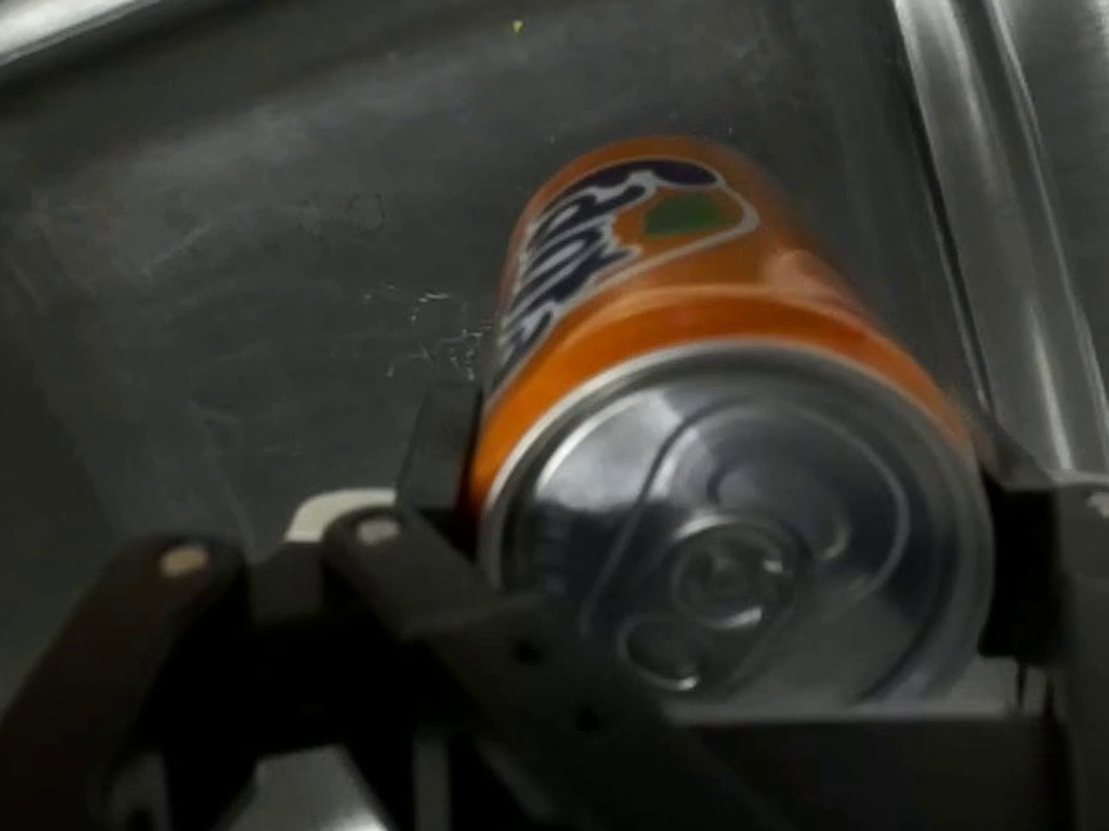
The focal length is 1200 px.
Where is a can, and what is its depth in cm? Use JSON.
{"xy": [726, 490], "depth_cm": 13.7}
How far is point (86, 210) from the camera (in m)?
0.464
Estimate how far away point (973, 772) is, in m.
0.091
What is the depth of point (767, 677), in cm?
14.2
